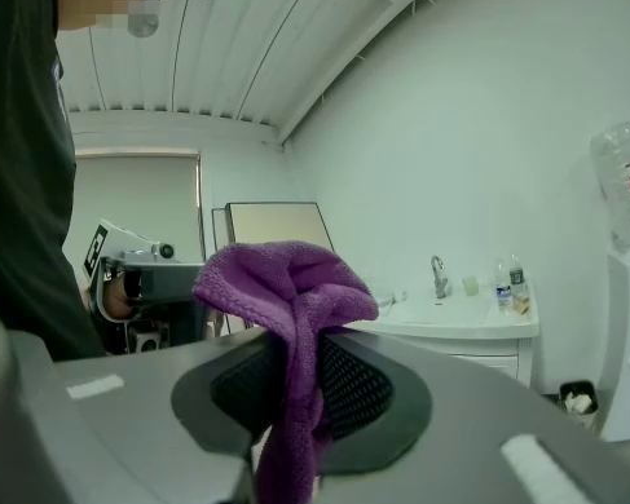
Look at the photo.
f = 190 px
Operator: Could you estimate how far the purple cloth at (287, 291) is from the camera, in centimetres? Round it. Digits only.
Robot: 10
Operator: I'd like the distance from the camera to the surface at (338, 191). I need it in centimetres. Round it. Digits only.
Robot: 176
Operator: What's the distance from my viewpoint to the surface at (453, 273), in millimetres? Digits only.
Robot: 1066
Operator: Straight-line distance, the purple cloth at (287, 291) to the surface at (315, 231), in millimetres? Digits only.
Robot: 1807
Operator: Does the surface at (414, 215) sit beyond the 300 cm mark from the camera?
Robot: no
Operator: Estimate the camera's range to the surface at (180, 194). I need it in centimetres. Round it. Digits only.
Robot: 171
